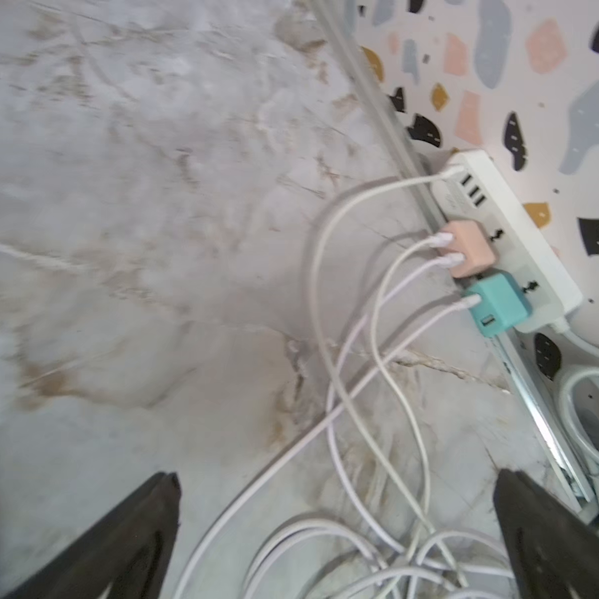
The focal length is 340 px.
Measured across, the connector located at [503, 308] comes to 0.05 meters.
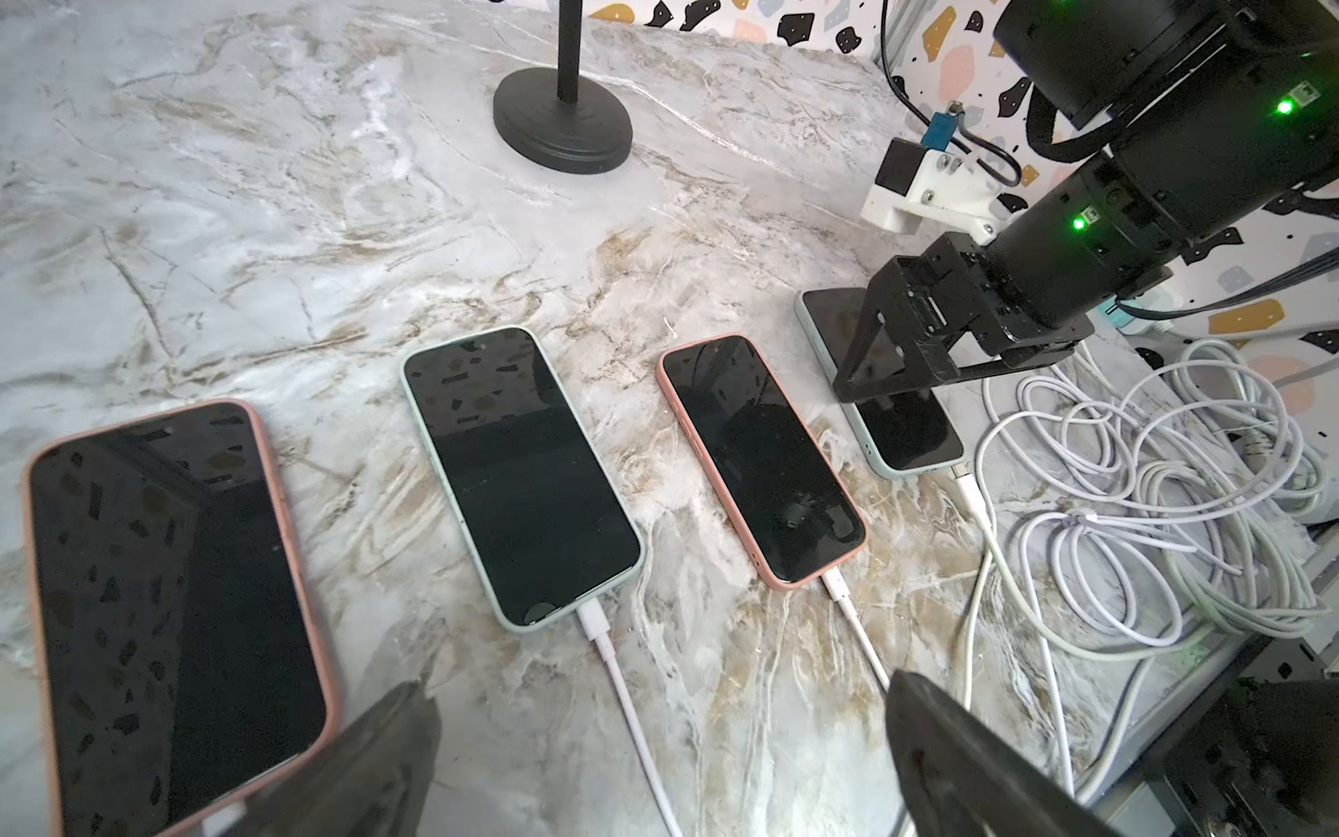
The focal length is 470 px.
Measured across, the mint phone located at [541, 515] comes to 0.07 meters.
